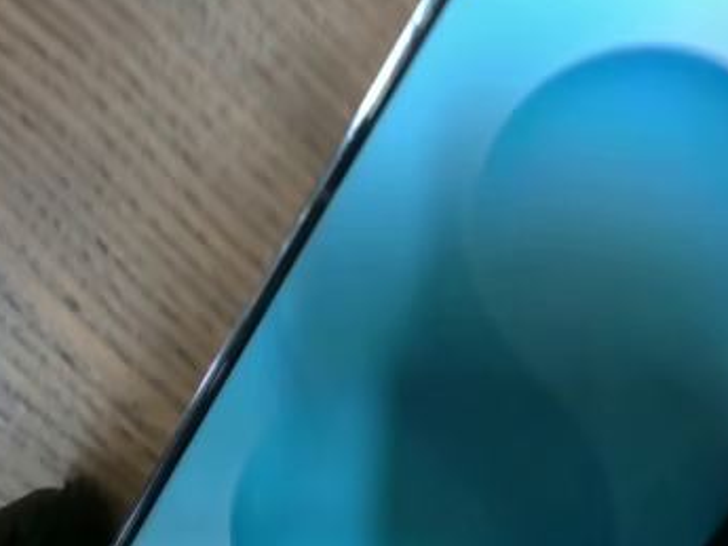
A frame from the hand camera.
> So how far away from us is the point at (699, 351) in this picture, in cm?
About 8.8 centimetres.
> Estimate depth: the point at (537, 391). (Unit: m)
About 0.090 metres.
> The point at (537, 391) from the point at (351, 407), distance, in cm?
About 2.5 centimetres.
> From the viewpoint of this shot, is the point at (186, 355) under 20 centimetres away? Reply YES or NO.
YES.
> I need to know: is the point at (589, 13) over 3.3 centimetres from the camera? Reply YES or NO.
YES.
